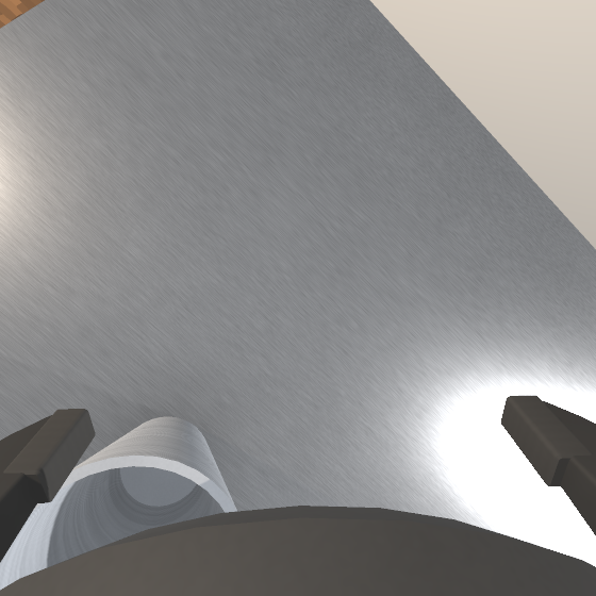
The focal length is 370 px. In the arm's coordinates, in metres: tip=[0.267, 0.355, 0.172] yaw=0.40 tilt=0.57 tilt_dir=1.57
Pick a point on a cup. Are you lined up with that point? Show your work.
Cup: at (121, 496)
Going straight down, the gripper lands at: (240, 369)
Gap right in the picture ≈ -0.062 m
Gap up in the picture ≈ -0.061 m
Picture right, in the arm's axes = (cos(yaw), sin(yaw)) = (cos(0.40), sin(0.40)) = (0.921, 0.389)
Picture up, in the arm's axes = (-sin(yaw), cos(yaw)) = (-0.389, 0.921)
Move = gap right * picture right + gap up * picture up = -0.062 * (0.921, 0.389) + (-0.061) * (-0.389, 0.921) = (-0.033, -0.080) m
Goal = tip + move = (0.267, 0.355) + (-0.033, -0.080) = (0.234, 0.275) m
Distance to move = sqrt((-0.033)^2 + (-0.080)^2) = 0.087 m
Lined up (within 0.02 m)? 0.087 >= 0.02, so no
